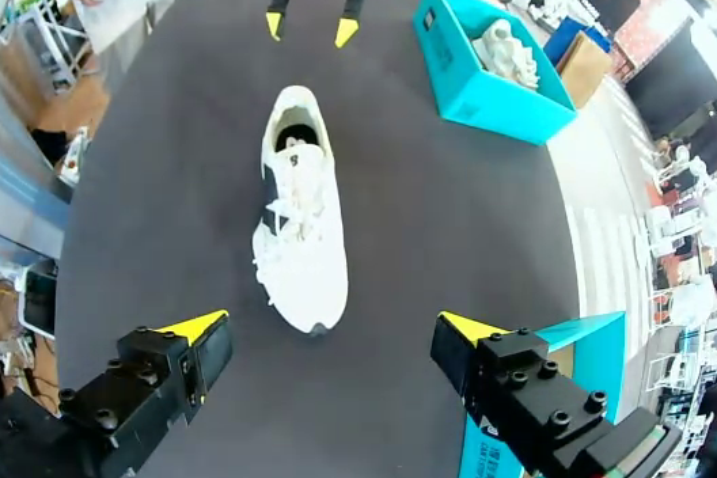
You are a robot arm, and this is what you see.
**what move in the camera's directions, left/right, up/down and forward/back, gets the teal box at [473, 97] to where the shoe at [298, 242] is?
[A] right: 0.281 meters, up: 0.234 meters, back: 0.133 meters [B] left: 0.281 meters, up: 0.234 meters, back: 0.133 meters [C] right: 0.281 meters, down: 0.234 meters, back: 0.133 meters [D] left: 0.281 meters, down: 0.234 meters, back: 0.133 meters**
D

**Is a gripper opening of 0.2 meters wide enough to fit around the shoe?
[A] No [B] Yes**
B

